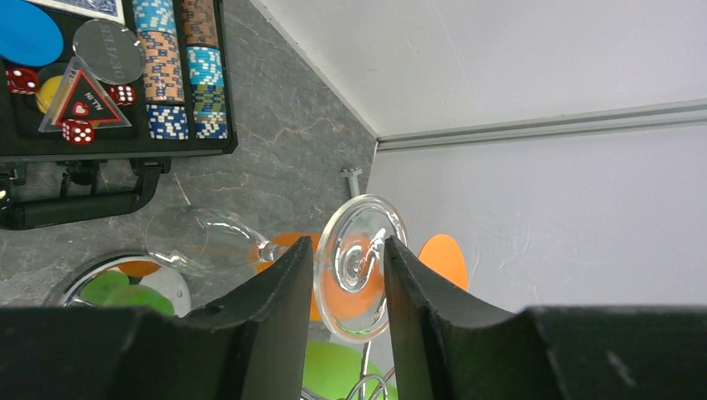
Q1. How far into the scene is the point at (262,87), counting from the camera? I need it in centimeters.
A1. roughly 55.4 cm

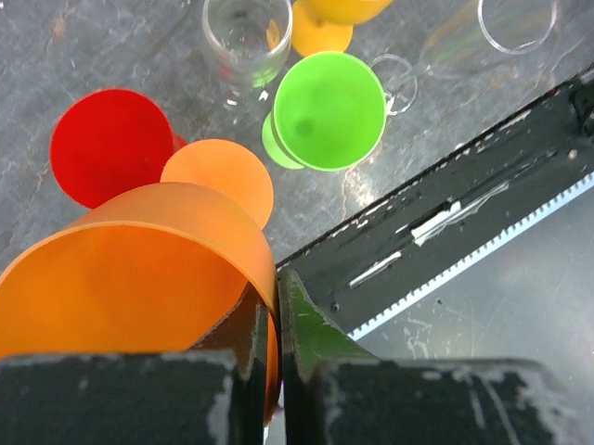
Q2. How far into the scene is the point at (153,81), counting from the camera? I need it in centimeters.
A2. roughly 41.8 cm

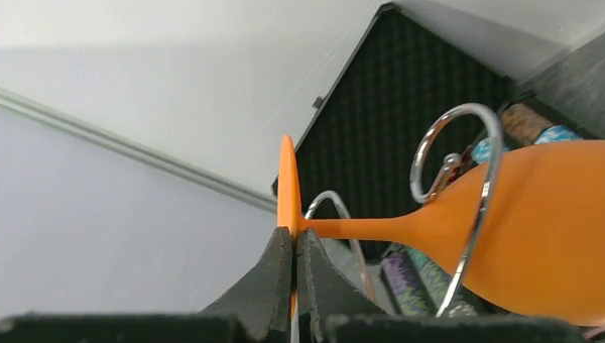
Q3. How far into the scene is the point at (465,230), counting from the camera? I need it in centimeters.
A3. roughly 14.6 cm

